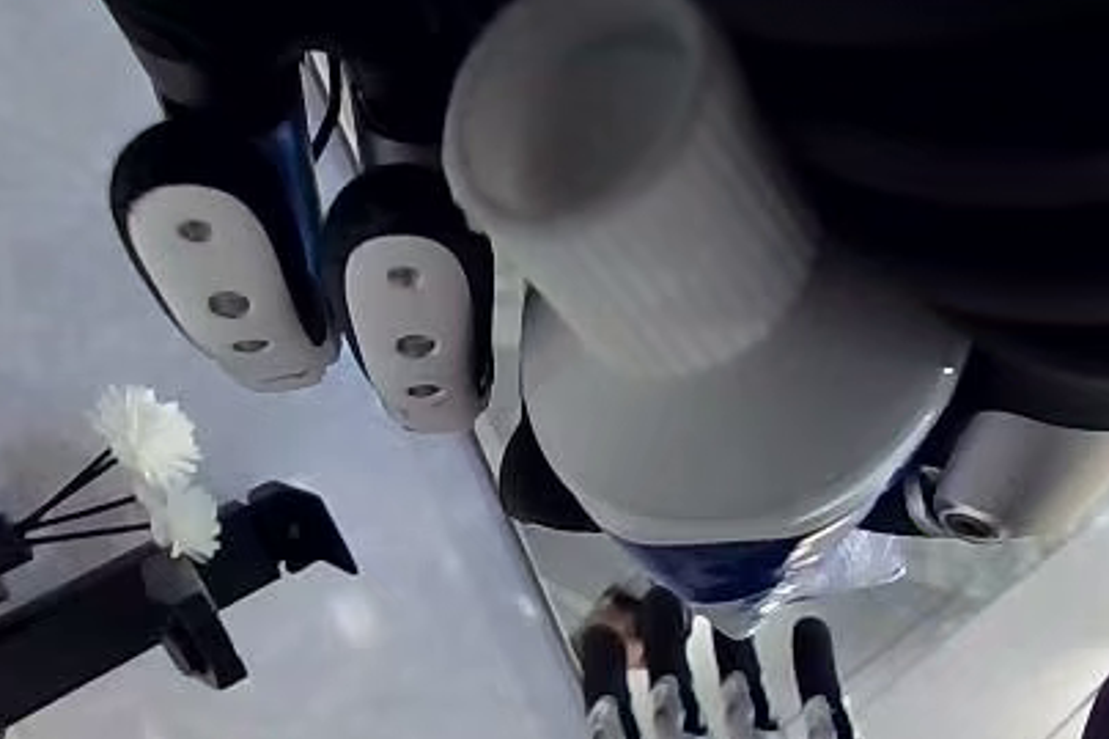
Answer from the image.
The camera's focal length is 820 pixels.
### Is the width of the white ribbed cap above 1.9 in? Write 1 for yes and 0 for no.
0

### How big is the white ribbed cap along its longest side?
1.2 in

